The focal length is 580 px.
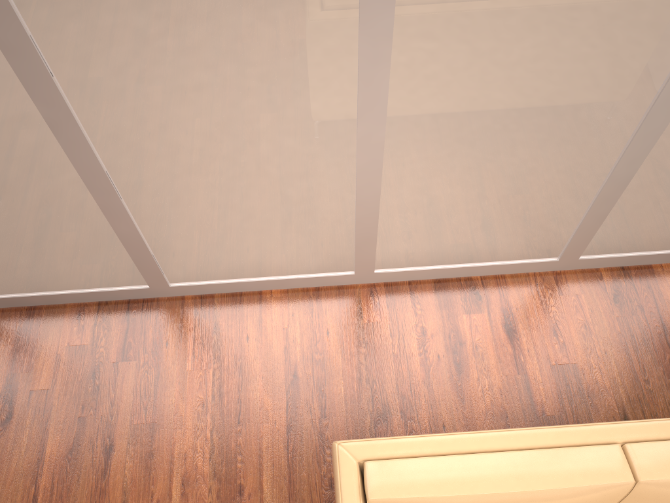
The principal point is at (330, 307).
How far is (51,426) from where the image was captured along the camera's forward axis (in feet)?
8.81

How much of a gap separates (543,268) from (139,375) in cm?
208

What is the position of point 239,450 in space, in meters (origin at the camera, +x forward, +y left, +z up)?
(2.61, 0.42, -0.64)

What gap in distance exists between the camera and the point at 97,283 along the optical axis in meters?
2.82

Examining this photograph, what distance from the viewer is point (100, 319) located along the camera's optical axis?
2.93m

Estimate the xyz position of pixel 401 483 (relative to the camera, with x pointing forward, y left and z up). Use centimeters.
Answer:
(172, -21, -52)

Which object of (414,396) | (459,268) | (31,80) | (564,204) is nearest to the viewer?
(31,80)

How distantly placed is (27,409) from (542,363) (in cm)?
245

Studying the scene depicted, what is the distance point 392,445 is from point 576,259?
64.1 inches

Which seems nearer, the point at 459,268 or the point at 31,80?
the point at 31,80

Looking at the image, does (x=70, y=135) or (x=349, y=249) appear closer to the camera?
(x=70, y=135)

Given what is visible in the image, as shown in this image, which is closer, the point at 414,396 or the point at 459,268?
the point at 414,396

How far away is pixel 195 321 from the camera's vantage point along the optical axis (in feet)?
9.56

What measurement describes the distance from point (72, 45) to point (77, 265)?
1.23 metres

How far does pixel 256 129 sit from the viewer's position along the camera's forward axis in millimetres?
1976

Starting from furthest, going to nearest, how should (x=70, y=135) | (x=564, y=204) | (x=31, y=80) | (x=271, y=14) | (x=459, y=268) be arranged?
1. (x=459, y=268)
2. (x=564, y=204)
3. (x=70, y=135)
4. (x=31, y=80)
5. (x=271, y=14)

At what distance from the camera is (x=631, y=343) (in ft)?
9.17

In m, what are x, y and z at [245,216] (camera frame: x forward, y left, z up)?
(2.41, 0.35, 0.38)

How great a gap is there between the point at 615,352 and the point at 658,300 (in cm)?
39

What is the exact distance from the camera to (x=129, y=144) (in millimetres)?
2003

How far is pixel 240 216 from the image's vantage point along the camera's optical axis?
94.7 inches

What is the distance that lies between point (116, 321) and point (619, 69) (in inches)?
95.7

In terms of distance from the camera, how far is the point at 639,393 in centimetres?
268
